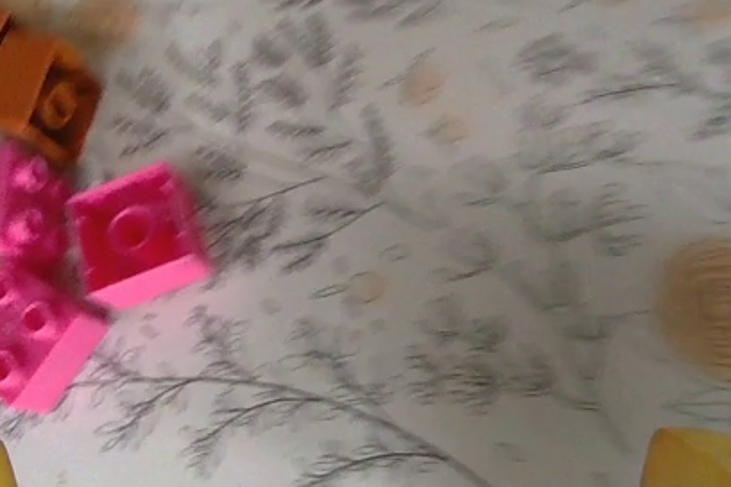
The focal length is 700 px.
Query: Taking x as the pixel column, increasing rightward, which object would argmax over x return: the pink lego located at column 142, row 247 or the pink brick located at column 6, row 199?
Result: the pink lego
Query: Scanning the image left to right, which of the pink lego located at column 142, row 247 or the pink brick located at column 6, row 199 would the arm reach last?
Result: the pink lego
